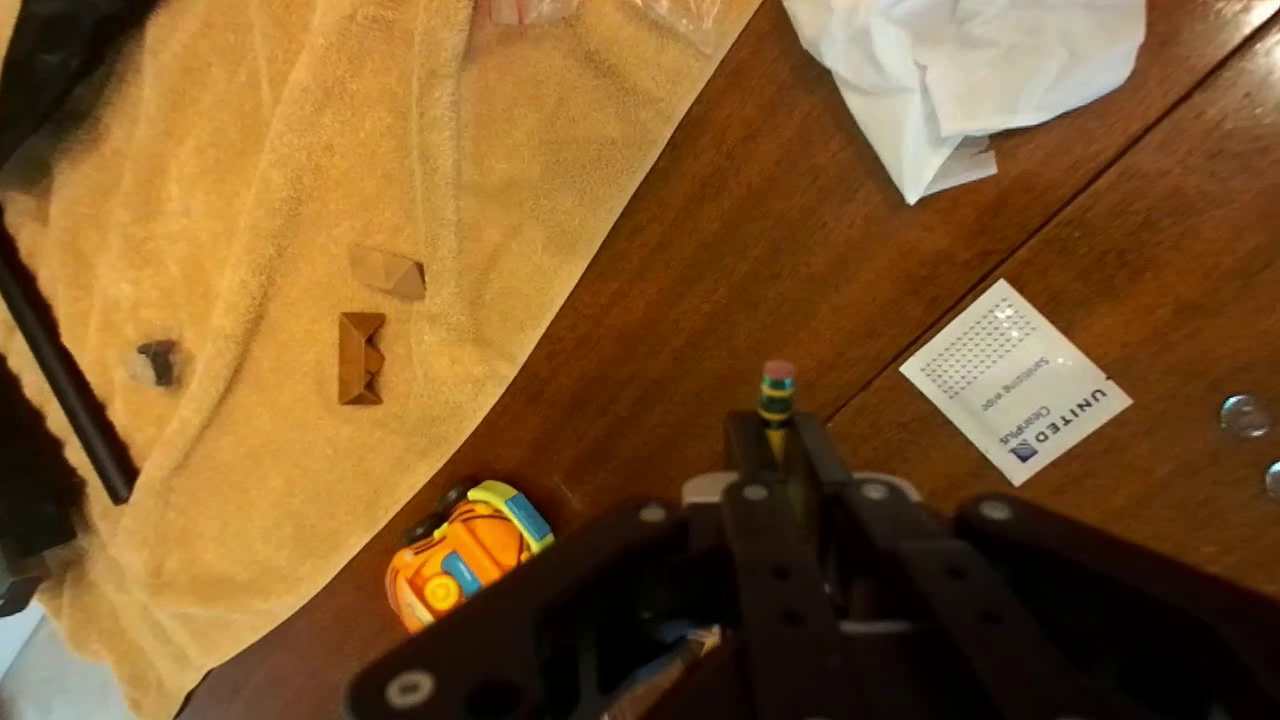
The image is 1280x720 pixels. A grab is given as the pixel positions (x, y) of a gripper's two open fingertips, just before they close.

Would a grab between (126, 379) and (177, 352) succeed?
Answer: Yes

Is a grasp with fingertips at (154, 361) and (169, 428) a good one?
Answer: No

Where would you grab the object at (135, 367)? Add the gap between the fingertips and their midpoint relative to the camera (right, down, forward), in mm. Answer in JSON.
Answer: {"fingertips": [[142, 329], [154, 397]], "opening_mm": 55, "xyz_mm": [-389, -2, 576]}

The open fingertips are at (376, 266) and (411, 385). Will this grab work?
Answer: No

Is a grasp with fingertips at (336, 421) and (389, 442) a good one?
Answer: No

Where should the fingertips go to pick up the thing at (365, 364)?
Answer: [[362, 298], [367, 413]]

